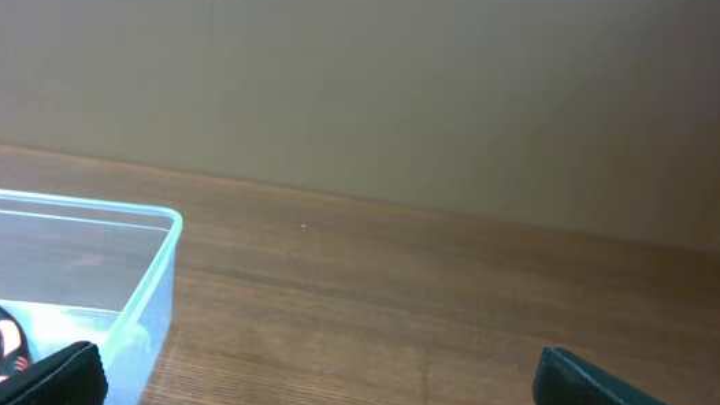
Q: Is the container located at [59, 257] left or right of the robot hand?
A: Left
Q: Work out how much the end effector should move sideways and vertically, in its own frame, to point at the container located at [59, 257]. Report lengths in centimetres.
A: Left by 20.2 centimetres, then down by 10.9 centimetres
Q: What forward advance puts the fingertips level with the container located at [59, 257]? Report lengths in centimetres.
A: 21.9 centimetres
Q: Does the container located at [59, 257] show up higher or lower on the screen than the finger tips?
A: Higher
